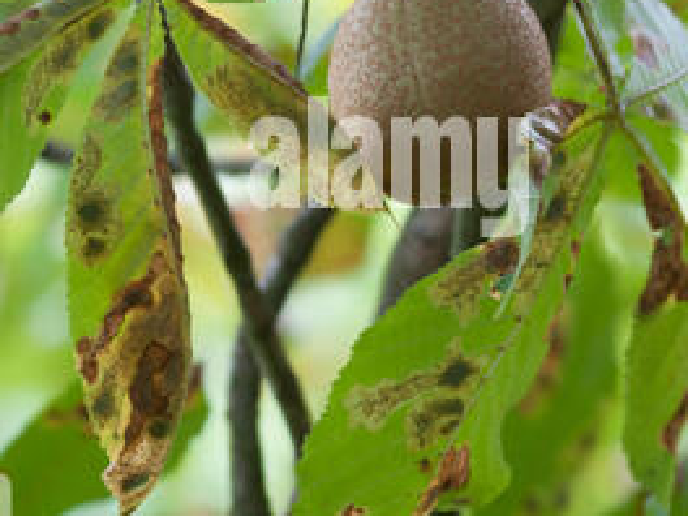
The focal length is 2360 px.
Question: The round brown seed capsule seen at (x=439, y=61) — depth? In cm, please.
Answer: The camera is 49.5 cm from the round brown seed capsule seen at (x=439, y=61).

